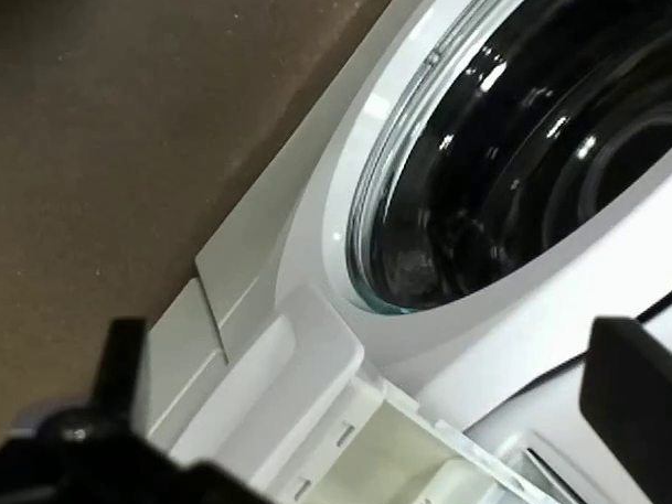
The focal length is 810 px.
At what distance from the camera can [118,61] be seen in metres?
1.01

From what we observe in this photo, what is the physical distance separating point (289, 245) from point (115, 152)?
1.439ft

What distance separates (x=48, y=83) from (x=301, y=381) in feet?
2.66

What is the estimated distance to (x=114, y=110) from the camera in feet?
3.35

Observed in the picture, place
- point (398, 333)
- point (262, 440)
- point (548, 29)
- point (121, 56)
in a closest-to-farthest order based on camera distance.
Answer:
point (262, 440) < point (398, 333) < point (548, 29) < point (121, 56)

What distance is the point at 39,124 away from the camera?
3.274 feet

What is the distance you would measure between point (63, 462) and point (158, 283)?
100.8 cm

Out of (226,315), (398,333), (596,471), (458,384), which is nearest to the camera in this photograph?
(596,471)

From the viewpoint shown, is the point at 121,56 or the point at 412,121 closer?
the point at 412,121

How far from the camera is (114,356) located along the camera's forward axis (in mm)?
135

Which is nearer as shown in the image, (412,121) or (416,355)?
(416,355)

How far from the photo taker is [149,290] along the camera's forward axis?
1.09 metres

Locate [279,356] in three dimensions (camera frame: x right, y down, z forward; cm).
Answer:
(-2.4, 4.4, 34.1)

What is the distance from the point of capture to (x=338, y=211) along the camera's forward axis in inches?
27.58

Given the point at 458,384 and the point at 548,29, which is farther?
the point at 548,29

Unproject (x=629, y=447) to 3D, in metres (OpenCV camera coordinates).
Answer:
(0.051, 0.035, 0.153)

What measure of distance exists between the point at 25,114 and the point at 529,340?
79.3 cm

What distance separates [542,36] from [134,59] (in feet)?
1.67

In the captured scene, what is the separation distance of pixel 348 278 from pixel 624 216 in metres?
0.27

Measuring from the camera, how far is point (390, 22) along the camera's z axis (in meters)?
1.04

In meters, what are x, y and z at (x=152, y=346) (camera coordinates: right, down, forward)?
(-0.237, 0.123, 1.025)

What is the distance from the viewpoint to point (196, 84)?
104.1 centimetres

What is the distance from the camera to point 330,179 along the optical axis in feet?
2.35
